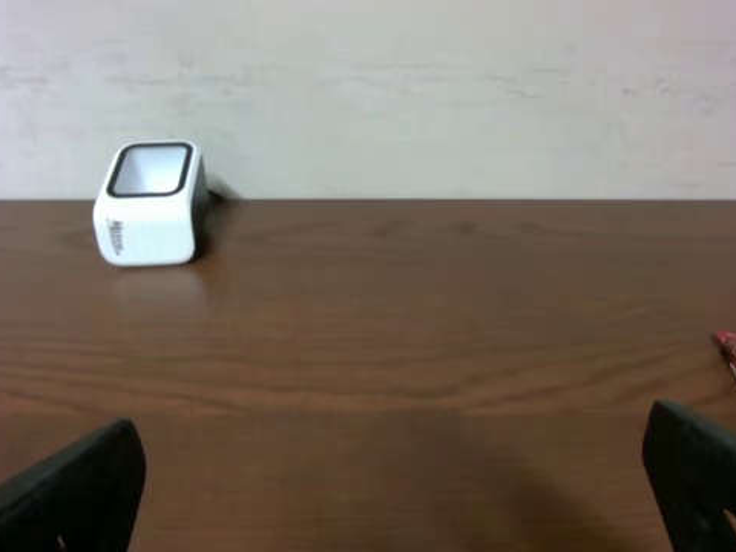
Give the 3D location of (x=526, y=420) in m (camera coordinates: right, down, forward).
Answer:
(0.102, 0.093, 0.317)

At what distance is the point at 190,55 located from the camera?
0.539m

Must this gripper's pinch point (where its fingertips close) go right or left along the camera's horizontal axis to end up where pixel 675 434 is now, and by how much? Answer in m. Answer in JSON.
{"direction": "right", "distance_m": 0.052}

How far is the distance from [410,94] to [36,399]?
44.7 centimetres

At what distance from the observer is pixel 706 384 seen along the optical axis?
342 millimetres

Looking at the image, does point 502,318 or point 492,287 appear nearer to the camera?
point 502,318

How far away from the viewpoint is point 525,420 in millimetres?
317

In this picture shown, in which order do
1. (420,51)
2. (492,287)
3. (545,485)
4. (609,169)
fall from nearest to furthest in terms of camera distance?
(545,485) < (492,287) < (420,51) < (609,169)

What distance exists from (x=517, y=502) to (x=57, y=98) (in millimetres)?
617

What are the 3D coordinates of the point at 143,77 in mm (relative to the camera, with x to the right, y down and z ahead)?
(-247, -219, 552)

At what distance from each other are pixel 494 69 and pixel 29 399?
20.29 inches

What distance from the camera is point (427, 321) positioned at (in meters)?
0.407

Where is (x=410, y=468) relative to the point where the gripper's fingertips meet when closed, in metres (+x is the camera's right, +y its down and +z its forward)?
(0.022, 0.077, 0.193)

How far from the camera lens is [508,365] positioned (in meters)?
0.361

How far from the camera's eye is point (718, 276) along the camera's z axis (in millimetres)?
461

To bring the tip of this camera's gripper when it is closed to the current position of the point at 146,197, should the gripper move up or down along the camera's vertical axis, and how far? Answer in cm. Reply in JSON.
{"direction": "up", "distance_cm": 10.8}

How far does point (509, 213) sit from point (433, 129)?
133 millimetres

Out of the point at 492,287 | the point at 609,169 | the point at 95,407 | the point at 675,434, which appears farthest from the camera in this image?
the point at 609,169

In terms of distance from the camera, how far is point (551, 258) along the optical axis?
0.492 meters

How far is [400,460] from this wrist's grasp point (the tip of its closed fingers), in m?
0.211

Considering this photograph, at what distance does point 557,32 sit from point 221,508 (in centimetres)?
53.1

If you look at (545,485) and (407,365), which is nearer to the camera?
(545,485)

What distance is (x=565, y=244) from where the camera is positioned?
20.37 inches

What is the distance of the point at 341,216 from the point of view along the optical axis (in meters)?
0.578

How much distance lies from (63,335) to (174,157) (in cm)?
20.4

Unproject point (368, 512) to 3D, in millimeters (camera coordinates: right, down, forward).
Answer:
(1, 126, 265)
